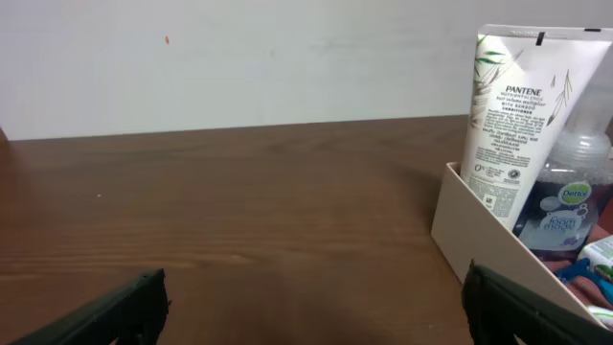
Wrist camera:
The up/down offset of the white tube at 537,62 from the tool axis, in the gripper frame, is 0.05m up.
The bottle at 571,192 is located 0.28m from the end effector's fingertips.
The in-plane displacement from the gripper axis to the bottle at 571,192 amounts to 0.22m to the right and 0.06m down.
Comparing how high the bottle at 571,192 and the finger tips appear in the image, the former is higher.
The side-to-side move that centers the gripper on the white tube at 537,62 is 0.16m to the right.
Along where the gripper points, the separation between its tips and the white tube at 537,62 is 0.15m.
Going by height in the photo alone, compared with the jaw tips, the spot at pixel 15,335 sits lower.
